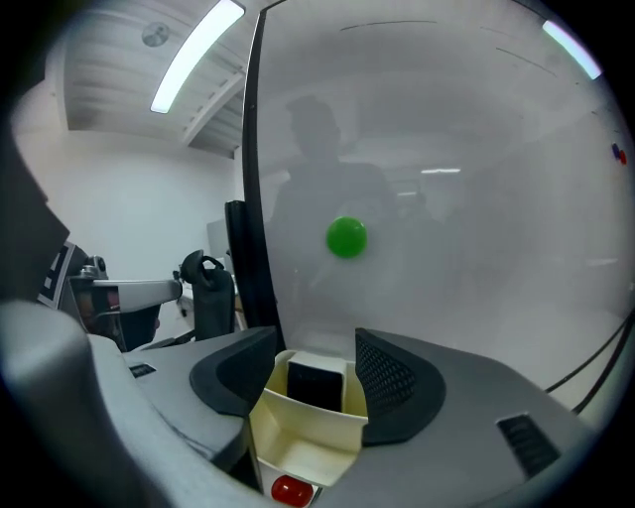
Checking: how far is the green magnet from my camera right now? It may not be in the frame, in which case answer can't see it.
It's 10.1cm away.

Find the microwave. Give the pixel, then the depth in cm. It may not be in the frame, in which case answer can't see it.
can't see it

